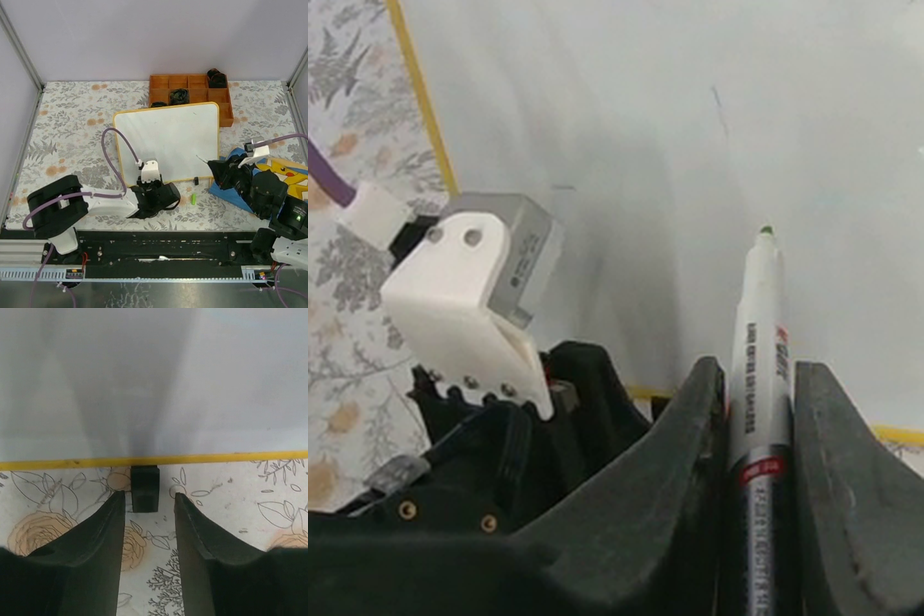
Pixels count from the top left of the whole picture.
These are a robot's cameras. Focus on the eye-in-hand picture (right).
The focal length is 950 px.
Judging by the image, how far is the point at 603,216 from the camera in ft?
1.345

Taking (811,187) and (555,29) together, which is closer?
(811,187)

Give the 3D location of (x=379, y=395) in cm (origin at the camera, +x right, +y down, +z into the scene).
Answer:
(-13.2, 4.9, 57.4)

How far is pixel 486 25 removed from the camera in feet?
1.290

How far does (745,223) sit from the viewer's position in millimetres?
370

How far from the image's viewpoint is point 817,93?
323 mm

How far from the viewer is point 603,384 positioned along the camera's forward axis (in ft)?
1.136

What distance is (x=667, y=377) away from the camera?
43.9 cm

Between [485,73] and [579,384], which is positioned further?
[485,73]

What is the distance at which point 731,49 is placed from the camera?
13.14 inches

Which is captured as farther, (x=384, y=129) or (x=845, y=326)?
(x=384, y=129)

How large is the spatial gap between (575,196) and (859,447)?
0.321 meters

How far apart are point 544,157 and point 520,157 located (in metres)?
0.013

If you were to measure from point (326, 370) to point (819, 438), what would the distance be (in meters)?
0.536

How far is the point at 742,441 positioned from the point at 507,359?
0.672 ft

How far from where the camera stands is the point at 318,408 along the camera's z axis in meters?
0.594

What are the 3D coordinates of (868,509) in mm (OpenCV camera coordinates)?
(23, 18, 85)

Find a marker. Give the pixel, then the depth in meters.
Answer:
[761,390], 0.132 meters
